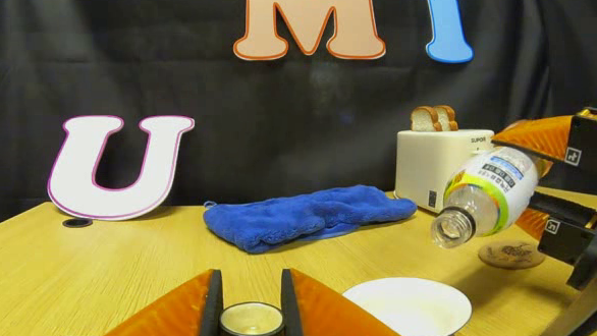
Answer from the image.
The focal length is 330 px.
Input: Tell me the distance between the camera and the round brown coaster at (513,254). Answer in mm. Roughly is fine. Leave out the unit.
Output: 328
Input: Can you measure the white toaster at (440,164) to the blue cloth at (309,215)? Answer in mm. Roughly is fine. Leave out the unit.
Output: 255
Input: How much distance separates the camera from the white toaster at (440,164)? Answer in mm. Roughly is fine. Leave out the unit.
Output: 535
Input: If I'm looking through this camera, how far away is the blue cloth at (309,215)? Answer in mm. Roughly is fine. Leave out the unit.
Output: 468
